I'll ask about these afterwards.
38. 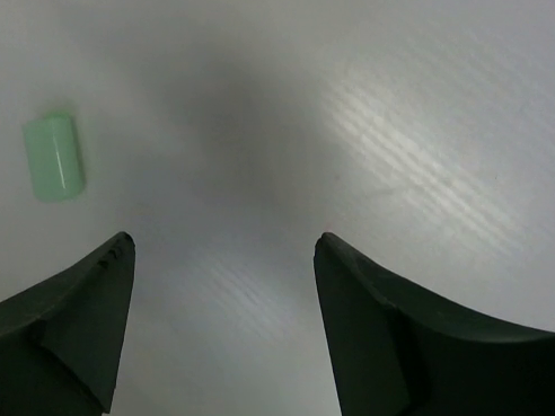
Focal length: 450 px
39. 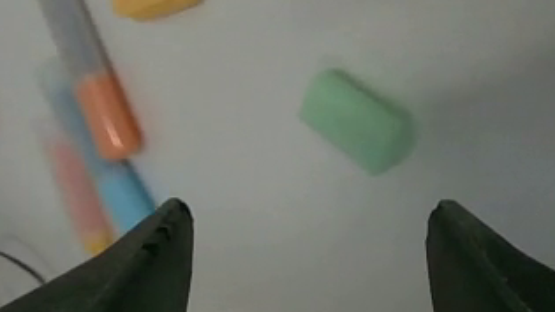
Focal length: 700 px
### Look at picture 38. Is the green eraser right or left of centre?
Left

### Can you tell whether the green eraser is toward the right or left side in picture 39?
Right

